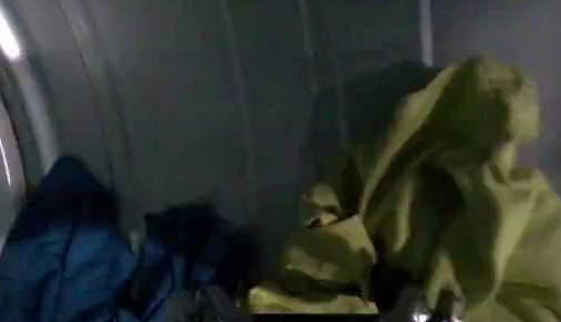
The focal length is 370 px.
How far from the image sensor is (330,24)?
0.195 m

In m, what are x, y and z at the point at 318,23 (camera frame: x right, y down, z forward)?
(0.020, -0.073, 0.196)

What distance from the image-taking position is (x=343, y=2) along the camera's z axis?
0.190 meters

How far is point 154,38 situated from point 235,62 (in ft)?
0.158

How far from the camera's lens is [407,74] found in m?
0.199

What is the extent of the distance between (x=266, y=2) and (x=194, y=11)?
0.132 ft

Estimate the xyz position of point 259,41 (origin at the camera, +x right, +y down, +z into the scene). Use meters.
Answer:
(-0.011, -0.066, 0.203)

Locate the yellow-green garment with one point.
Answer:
[452, 216]

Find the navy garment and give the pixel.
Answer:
(75,271)

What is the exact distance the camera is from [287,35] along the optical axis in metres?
0.200

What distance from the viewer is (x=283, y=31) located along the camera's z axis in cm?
19.9

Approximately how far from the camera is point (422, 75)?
0.198m

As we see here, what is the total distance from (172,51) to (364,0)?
109 millimetres

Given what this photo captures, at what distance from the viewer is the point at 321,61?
0.664 feet

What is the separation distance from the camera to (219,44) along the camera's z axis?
0.206m

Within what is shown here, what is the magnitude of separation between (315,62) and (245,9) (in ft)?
0.155
